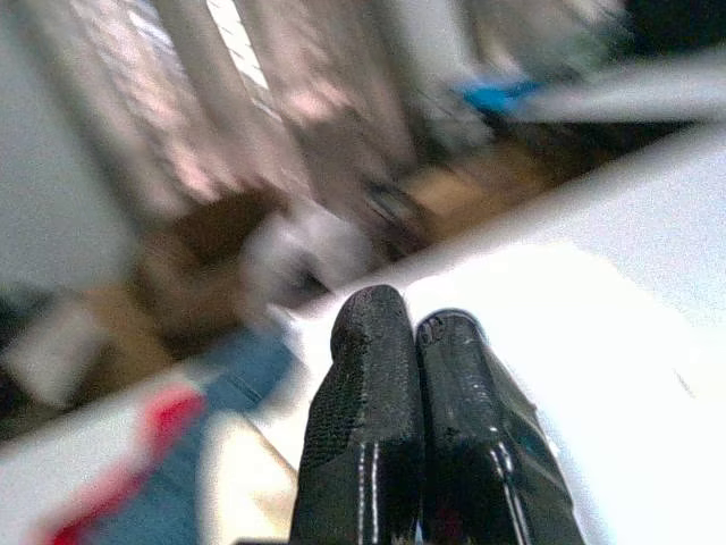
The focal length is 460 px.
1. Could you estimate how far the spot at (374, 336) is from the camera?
Approx. 3.0 inches
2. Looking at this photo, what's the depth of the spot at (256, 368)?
Approx. 14.7 inches
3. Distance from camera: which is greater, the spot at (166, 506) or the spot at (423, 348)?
The spot at (166, 506)
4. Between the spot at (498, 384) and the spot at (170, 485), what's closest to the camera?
The spot at (498, 384)
